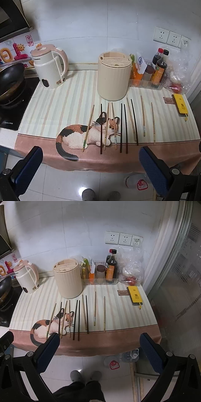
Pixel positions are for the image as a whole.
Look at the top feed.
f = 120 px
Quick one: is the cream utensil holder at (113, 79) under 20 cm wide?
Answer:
yes
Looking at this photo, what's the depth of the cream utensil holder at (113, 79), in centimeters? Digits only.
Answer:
45.6
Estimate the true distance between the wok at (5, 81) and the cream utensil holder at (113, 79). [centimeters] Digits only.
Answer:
69.4
